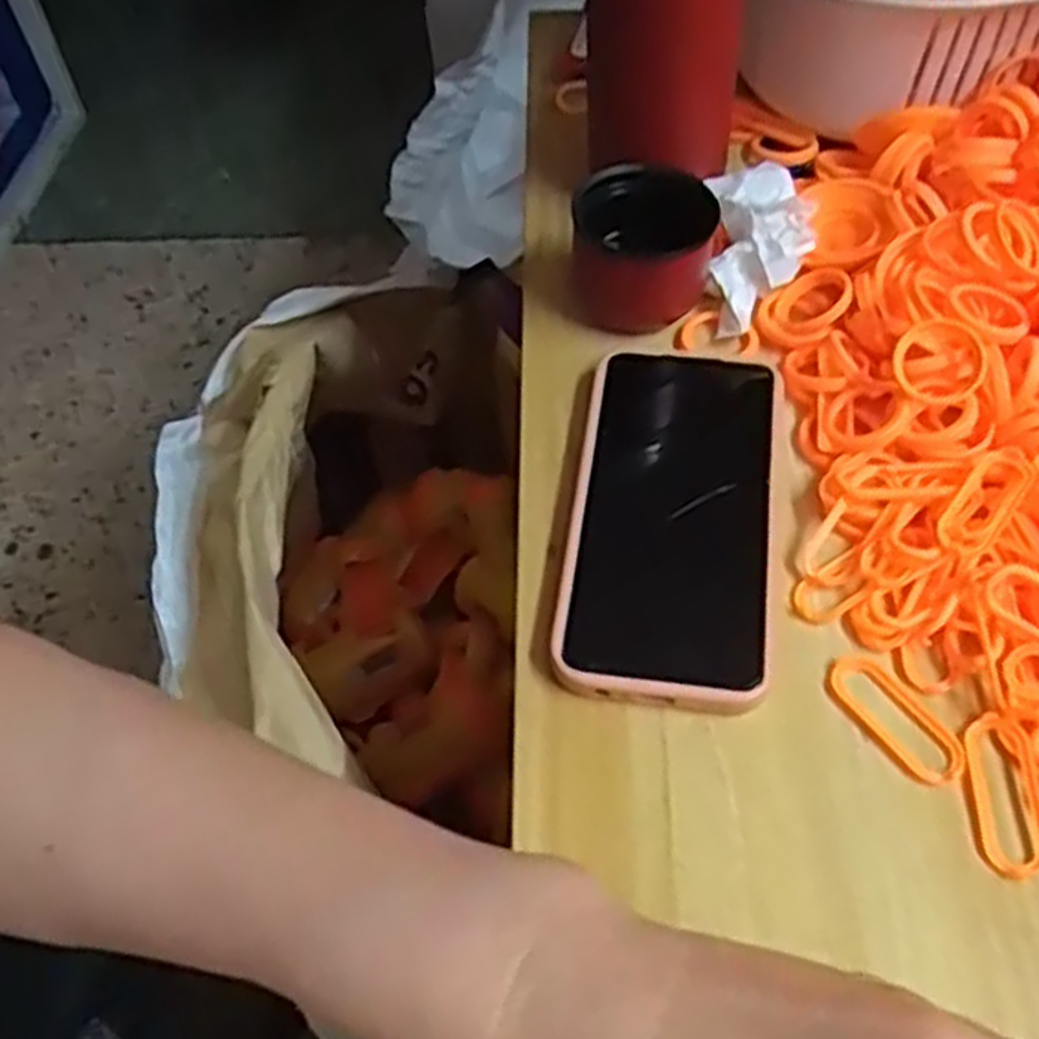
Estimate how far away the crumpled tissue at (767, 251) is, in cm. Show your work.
Endpoints: (728, 174), (747, 331)
True span ≈ 7.4 cm
Apparent span = sqrt((747 - 728)^2 + (331 - 174)^2) = 158 px
Focal length ≈ 1080 px
Distance from the camera = focal length * true span / apparent span = 1080 * 7.4 / 158 = 50.6 cm
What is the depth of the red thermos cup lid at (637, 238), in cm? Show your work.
Endpoints: (639, 164), (639, 335)
True span ≈ 7.8 cm
Apparent span = 335 - 164 = 171 px
Distance from the camera = focal length * true span / apparent span = 1080 * 7.8 / 171 = 49.3 cm
